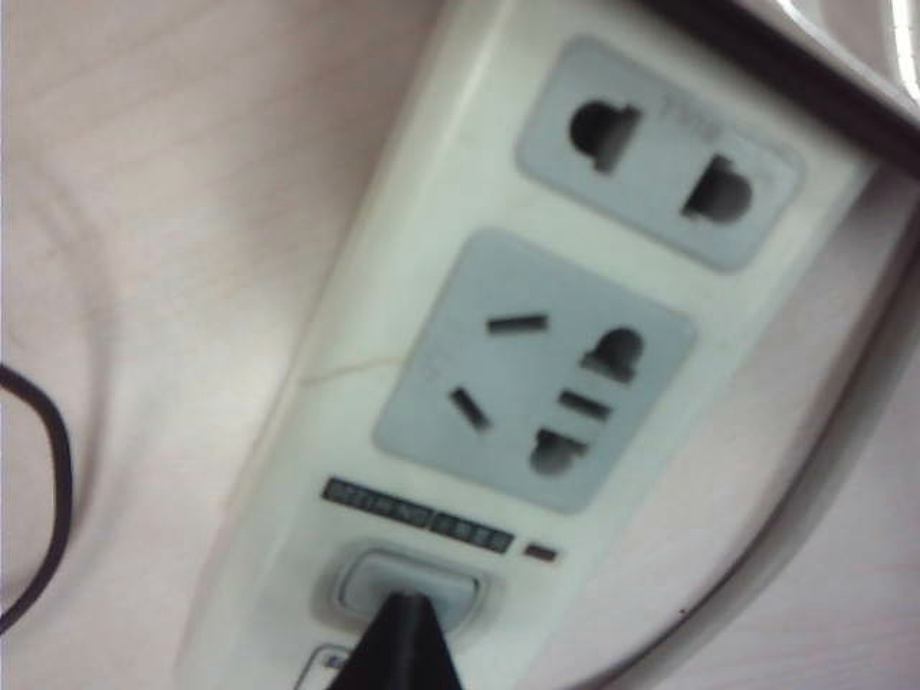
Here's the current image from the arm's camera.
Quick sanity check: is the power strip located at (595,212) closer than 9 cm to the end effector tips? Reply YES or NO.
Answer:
YES
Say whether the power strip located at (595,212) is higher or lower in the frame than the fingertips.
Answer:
higher
